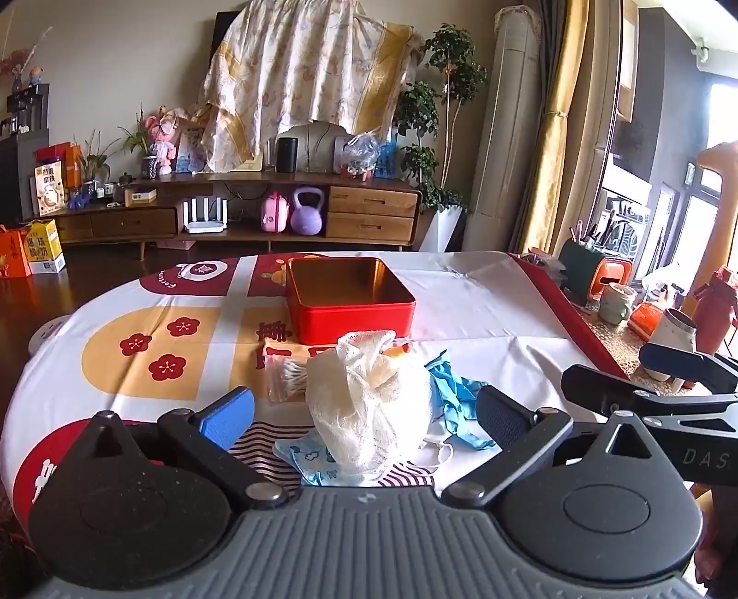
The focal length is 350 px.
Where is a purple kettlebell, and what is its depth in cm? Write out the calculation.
Location: (306, 221)
Edge pixels: (305, 235), (309, 186)
Span in the image = √((309 − 305)² + (235 − 186)²) = 49 px
True span ≈ 26.3 cm
Depth = focal length × true span ÷ span in the image = 350 × 26.3 ÷ 49 = 187.9 cm
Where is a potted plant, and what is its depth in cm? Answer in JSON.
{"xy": [449, 46], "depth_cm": 139.7}
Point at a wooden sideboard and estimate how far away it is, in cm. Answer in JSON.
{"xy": [377, 211], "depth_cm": 180.8}
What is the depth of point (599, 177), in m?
1.474
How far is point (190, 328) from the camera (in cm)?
47.3
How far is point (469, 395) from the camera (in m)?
0.398
